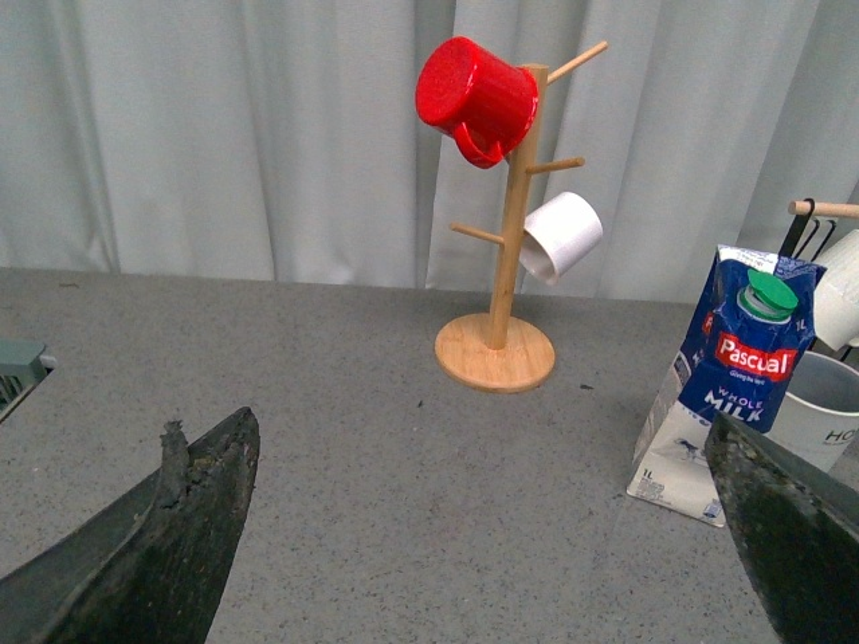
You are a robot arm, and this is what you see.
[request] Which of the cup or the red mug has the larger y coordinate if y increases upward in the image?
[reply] the red mug
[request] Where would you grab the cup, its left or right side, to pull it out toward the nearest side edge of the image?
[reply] right
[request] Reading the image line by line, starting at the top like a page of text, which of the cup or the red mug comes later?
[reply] the cup
